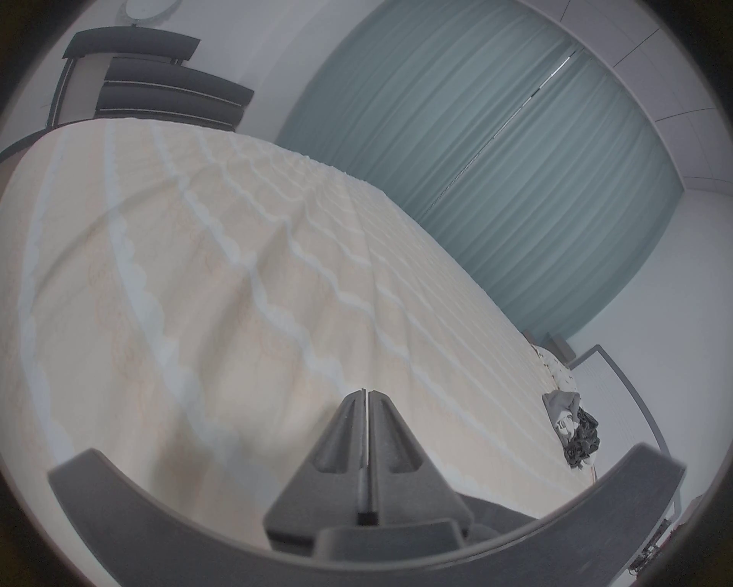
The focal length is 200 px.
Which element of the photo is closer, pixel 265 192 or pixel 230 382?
pixel 230 382

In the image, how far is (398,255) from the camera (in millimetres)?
409

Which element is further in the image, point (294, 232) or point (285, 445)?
point (294, 232)

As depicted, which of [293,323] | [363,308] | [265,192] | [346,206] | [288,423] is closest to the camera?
[288,423]

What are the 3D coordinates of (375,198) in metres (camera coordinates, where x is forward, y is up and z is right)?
(0.798, 0.408, 0.038)

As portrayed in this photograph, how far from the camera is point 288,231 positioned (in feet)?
0.682

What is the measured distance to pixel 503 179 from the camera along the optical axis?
3.695 ft

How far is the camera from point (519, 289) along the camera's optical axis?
1.359m

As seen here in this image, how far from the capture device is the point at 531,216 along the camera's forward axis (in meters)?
1.134

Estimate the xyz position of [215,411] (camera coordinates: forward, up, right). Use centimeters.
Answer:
(7.2, -5.6, -7.2)

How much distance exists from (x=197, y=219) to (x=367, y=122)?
1807 mm

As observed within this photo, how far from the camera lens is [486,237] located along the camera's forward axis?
52.55 inches

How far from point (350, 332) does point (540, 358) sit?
147.0 centimetres

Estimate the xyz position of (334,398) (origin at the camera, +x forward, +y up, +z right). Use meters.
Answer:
(0.118, -0.068, -0.021)

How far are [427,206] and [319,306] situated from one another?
1.523 metres

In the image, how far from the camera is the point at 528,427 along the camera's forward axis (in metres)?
0.276

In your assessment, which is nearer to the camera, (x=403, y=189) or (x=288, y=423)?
(x=288, y=423)

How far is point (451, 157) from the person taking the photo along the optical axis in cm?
121.4

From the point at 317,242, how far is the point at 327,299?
0.092 m

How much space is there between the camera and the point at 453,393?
0.663 feet

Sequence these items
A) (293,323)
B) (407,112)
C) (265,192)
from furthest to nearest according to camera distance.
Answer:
(407,112) > (265,192) > (293,323)

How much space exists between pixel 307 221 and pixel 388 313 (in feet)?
0.542
